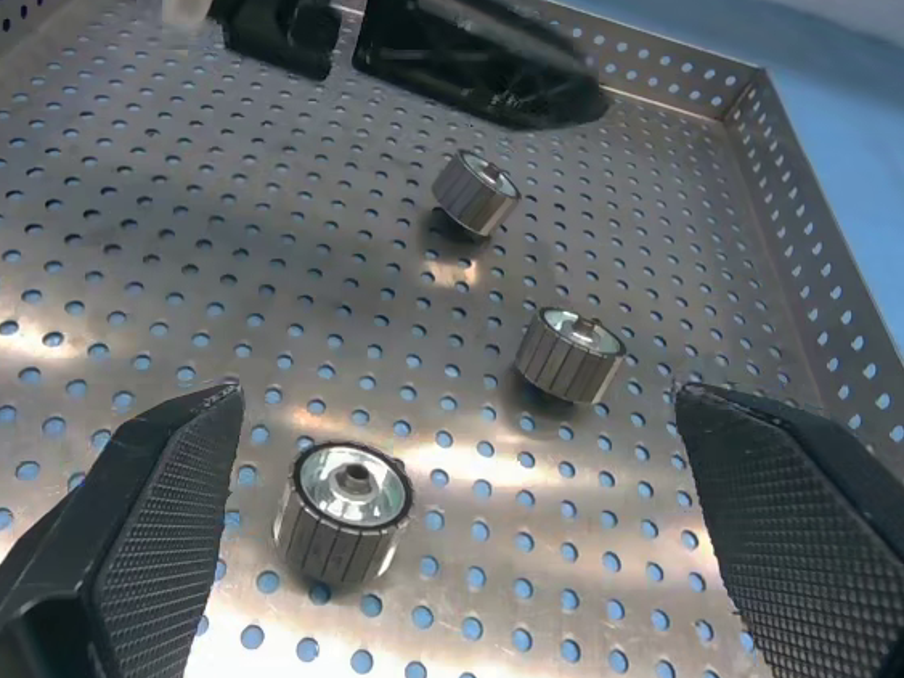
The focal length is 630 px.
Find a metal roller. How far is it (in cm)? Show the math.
Location: (570, 355)
Edge pixels: (525, 333), (612, 376)
Size in the image = √((612 - 525)² + (376 - 333)²) = 97 px
Actual size ≈ 3.7 cm
Depth = focal length · actual size / size in the image = 630 · 3.7 / 97 = 24.0 cm
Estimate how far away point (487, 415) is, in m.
0.239
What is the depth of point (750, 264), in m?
0.345
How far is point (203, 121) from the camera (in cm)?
31.6
